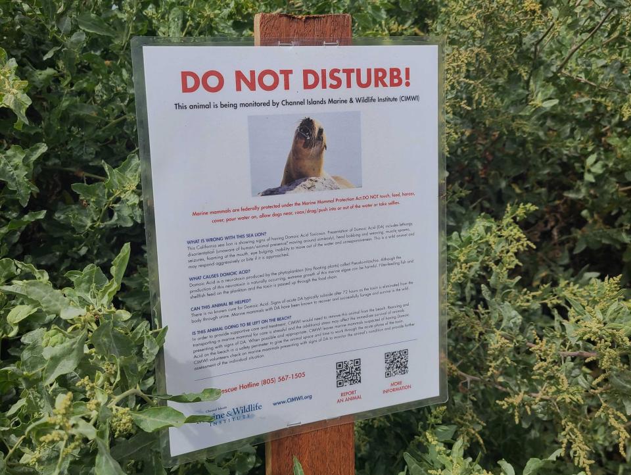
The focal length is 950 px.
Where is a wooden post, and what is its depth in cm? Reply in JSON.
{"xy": [336, 437], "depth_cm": 76.5}
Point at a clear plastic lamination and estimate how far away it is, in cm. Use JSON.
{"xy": [162, 268], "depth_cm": 67.7}
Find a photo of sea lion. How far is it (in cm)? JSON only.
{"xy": [304, 152], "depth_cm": 69.9}
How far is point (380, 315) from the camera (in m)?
0.75
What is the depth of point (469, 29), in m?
0.95
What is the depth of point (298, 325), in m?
0.72
